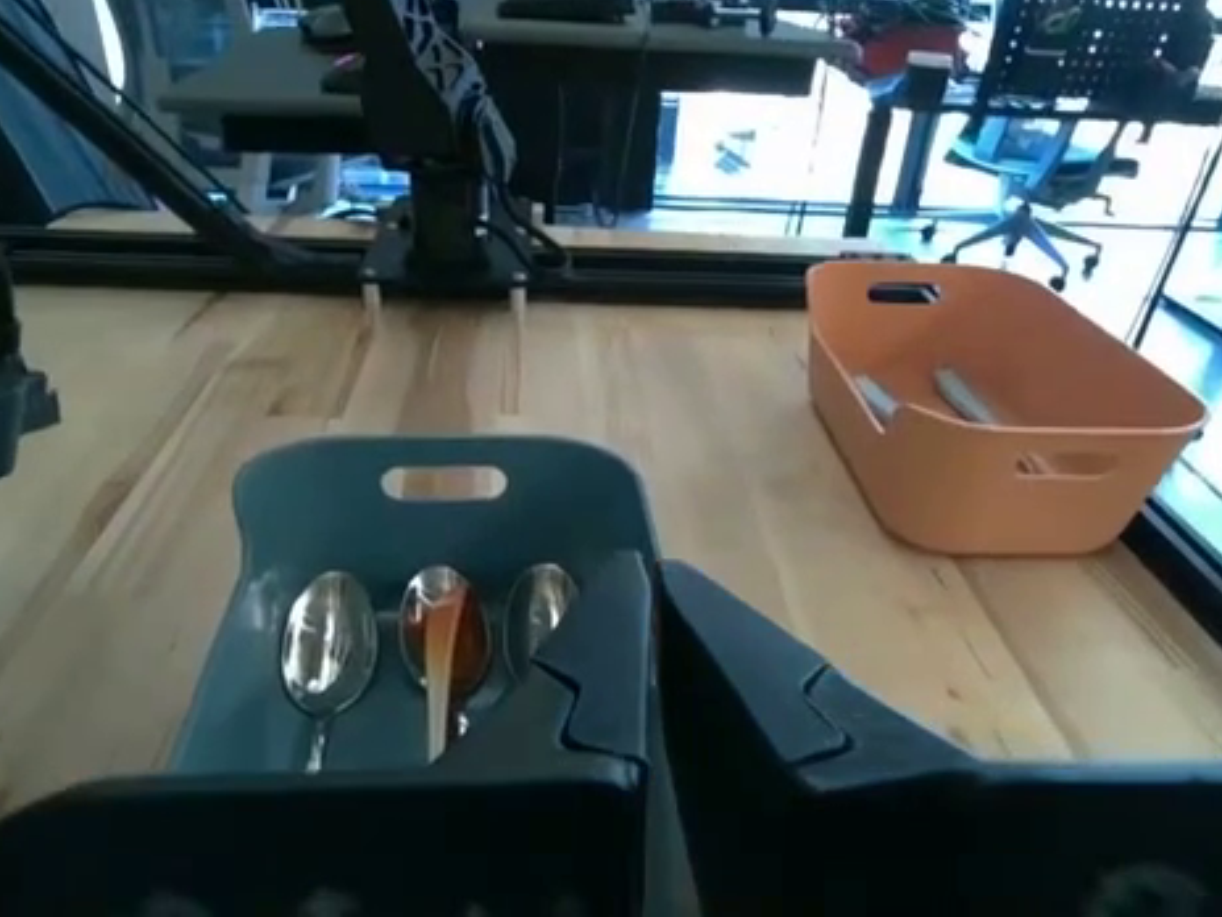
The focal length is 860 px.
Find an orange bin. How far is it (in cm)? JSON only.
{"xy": [1007, 478], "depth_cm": 37.2}
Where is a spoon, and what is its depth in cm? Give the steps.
Pixel: (327, 644)
Opposite edges: (280, 671), (375, 671)
Apparent span = 375 − 280 = 95 px
True span ≈ 3.3 cm
Depth = focal length × true span ÷ apparent span = 860 × 3.3 ÷ 95 = 29.9 cm
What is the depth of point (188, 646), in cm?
33.3
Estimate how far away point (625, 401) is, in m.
0.52
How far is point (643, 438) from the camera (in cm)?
48.7
